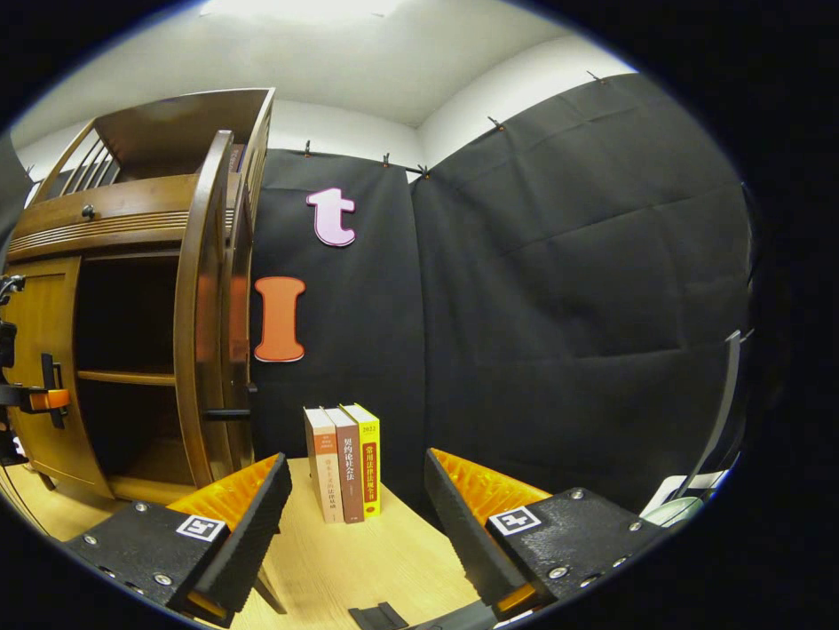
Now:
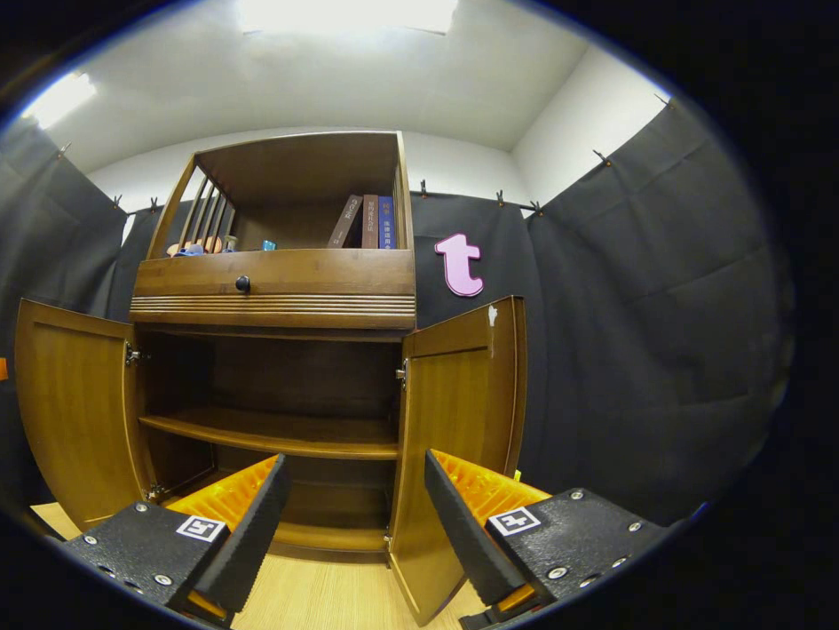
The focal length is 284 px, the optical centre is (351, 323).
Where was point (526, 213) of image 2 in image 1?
[412, 176]
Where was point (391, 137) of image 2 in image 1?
[262, 92]
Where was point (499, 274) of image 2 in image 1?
[373, 226]
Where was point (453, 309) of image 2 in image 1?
[318, 257]
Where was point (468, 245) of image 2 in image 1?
[342, 199]
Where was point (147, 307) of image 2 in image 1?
[19, 247]
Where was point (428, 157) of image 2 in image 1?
[328, 127]
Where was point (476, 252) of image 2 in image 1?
[350, 206]
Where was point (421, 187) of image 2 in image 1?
[305, 146]
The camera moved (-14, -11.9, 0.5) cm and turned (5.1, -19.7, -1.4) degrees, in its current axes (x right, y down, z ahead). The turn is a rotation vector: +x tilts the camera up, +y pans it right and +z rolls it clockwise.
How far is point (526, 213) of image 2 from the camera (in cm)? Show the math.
Same point in image 1: (412, 176)
Lens distortion: too large to triangulate
Depth by eye ≈ 122.4 cm
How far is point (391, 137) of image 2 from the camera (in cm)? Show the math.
Same point in image 1: (262, 92)
Lens distortion: too large to triangulate
Depth by eye ≈ 57.3 cm
